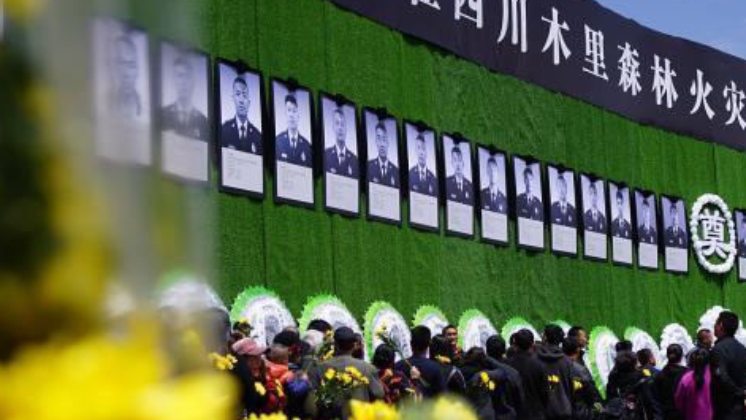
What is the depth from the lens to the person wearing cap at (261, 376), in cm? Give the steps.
Edges: (249, 336), (264, 414)
Real span across the view ≈ 35.7 cm
Span in pixels = √((264 − 249)² + (414 − 336)²) = 79 px
Focal length ≈ 1260 px
Depth = focal length × real span ÷ span in pixels = 1260 × 35.7 ÷ 79 = 569.4 cm
